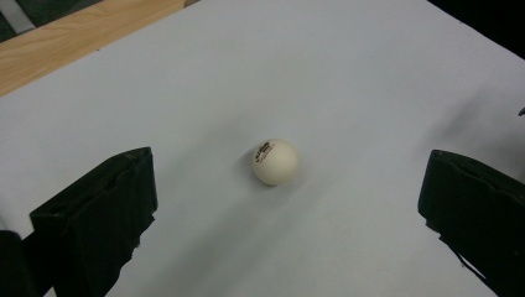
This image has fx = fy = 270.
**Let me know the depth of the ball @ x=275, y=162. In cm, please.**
21.6 cm

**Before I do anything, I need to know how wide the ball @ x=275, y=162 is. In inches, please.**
1.5 in

